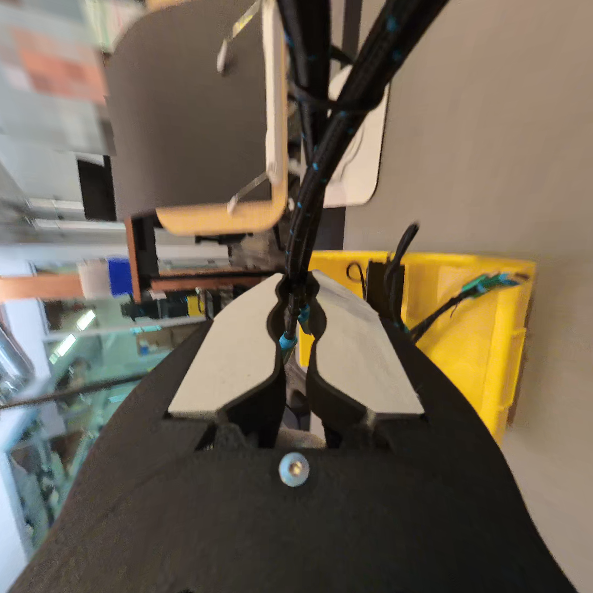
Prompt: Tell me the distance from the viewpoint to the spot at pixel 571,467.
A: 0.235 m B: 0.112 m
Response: A

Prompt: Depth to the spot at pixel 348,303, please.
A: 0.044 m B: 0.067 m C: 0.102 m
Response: C

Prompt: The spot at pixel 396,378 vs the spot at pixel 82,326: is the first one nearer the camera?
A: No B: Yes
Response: B

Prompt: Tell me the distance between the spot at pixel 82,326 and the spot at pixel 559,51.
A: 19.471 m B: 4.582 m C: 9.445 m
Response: B

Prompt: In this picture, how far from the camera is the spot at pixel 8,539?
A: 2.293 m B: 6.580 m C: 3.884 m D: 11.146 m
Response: A

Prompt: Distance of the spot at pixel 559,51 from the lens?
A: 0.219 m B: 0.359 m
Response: A

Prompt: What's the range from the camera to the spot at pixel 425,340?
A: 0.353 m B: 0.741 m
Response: A

